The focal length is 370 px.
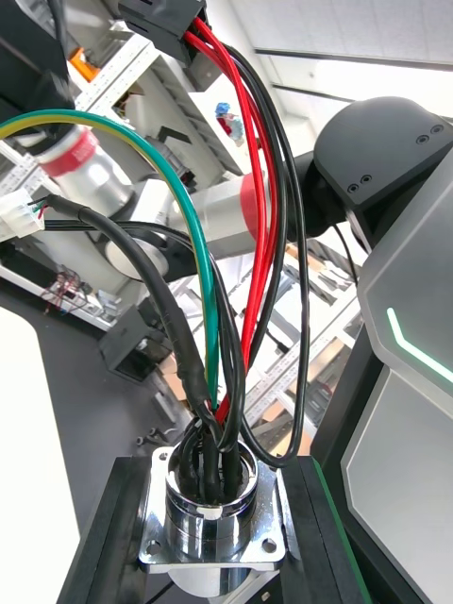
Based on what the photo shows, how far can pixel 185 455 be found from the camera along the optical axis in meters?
0.099

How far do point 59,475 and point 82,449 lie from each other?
4.507ft

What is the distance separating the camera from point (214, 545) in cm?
9.0

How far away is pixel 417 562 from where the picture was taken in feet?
0.641

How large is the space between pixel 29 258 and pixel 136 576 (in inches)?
110.06

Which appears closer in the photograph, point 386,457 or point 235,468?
point 235,468

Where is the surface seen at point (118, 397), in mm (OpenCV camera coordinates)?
(-709, 658, 2500)

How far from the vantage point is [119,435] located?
2.154 meters

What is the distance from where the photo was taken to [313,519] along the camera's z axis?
0.089 meters

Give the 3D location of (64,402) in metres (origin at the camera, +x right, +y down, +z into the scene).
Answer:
(-0.864, 0.556, 2.006)

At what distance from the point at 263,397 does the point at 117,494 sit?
2.672 meters

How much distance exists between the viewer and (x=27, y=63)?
20.8 cm

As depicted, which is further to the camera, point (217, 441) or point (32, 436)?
point (32, 436)

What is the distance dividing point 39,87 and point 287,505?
0.248m

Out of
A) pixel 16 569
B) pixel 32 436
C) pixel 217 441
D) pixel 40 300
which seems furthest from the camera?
pixel 40 300

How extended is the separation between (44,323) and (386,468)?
8.736 ft

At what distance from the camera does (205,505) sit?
91 millimetres

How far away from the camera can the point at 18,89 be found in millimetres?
213

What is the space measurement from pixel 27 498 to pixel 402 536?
49.6 centimetres

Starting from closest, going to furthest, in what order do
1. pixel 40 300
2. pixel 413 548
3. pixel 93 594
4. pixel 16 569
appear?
pixel 93 594, pixel 413 548, pixel 16 569, pixel 40 300

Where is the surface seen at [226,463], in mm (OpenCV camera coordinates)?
(1, 43, 96)

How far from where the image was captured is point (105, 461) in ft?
6.161
